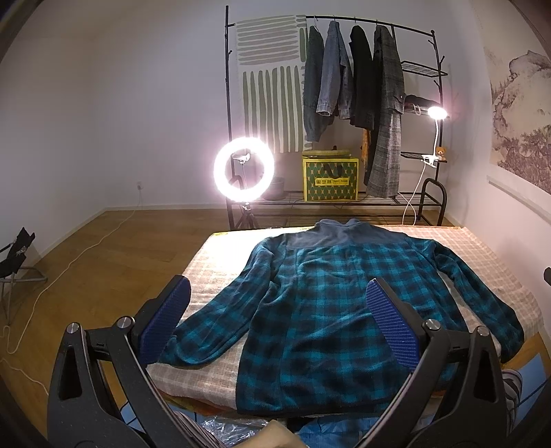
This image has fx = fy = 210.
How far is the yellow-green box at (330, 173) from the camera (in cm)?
126.0
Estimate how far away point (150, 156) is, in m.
1.823
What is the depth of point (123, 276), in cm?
112.3
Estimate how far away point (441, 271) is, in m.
0.502
